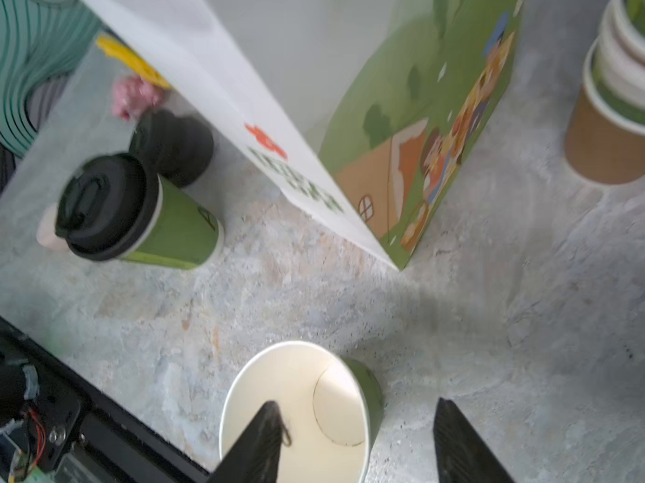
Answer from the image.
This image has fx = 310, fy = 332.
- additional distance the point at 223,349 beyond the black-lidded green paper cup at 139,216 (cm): 7
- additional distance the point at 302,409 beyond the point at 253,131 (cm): 10
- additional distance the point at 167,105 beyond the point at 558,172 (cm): 22
